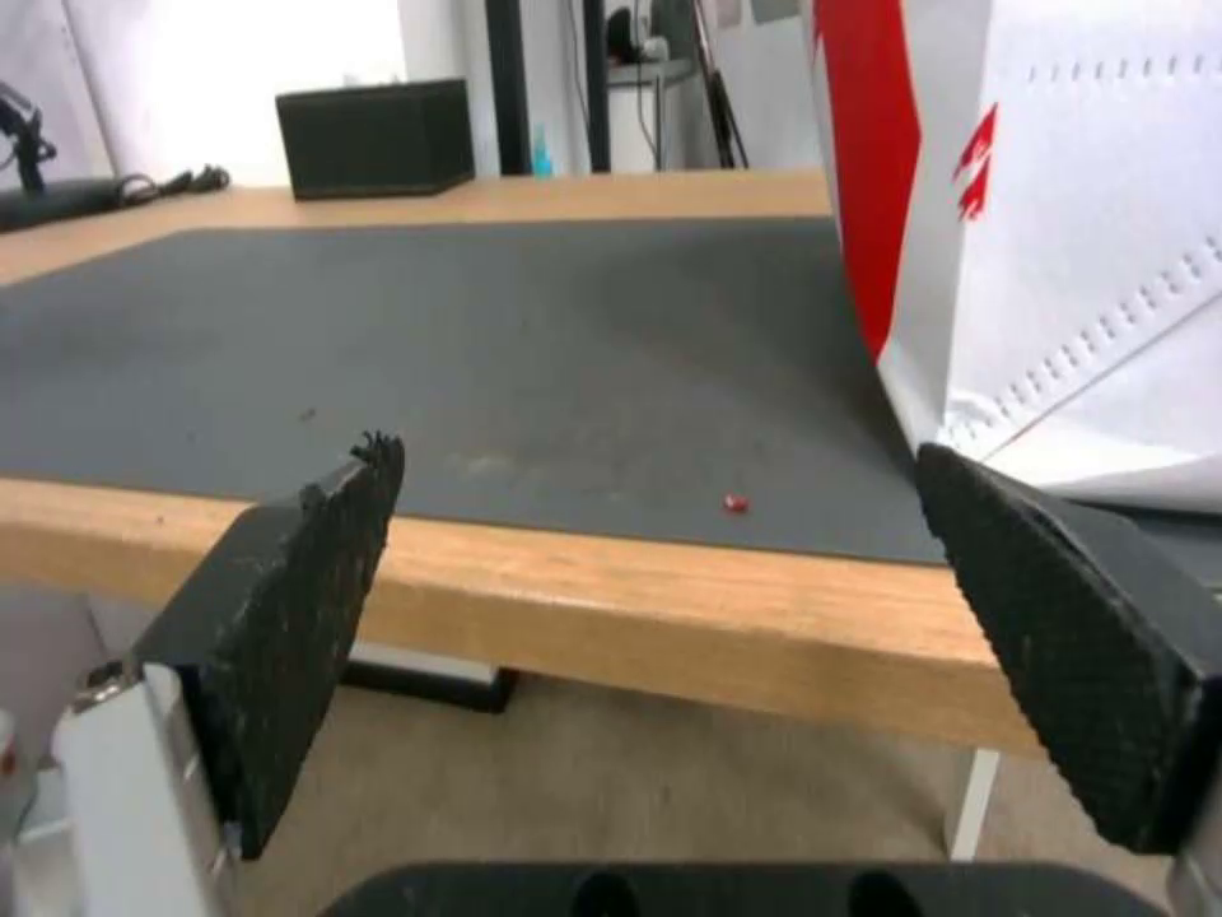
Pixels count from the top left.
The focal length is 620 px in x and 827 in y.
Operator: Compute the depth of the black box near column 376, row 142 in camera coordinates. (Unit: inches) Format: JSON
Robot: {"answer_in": 29.5}
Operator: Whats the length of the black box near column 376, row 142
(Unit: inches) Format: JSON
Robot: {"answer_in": 9.0}
